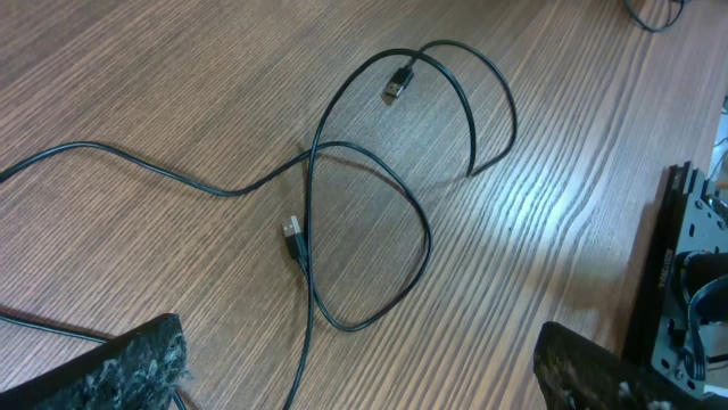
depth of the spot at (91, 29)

approx. 9.5 inches

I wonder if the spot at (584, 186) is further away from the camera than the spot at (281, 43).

yes

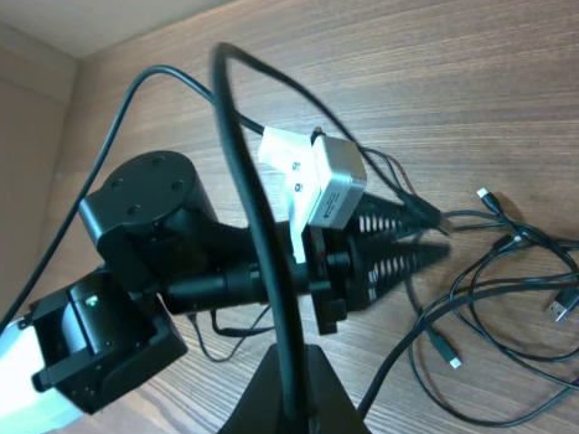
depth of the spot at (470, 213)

approx. 14.3 inches

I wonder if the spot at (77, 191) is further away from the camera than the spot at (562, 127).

yes

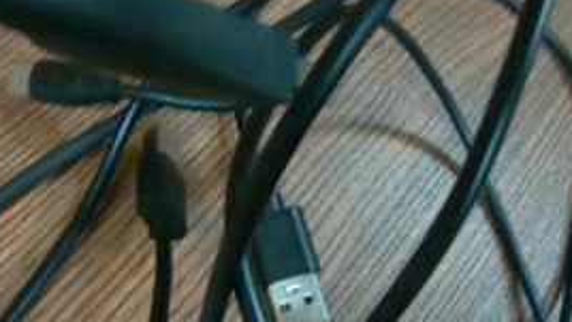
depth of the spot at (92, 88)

approx. 6.8 inches

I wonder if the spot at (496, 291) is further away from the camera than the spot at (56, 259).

yes

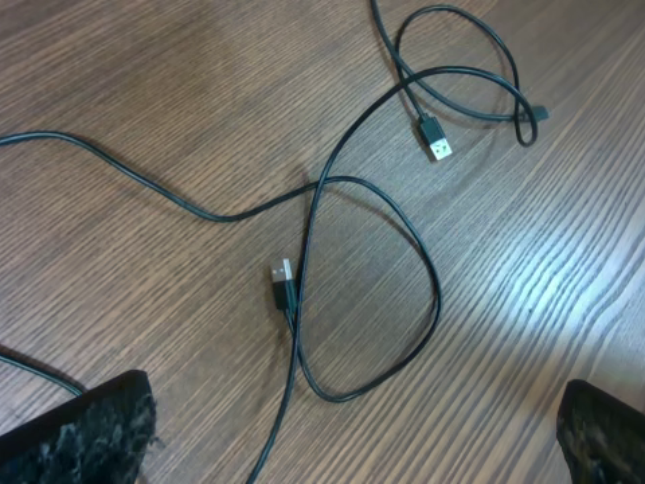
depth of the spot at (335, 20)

approx. 12.1 inches

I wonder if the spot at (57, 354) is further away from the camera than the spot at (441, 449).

no

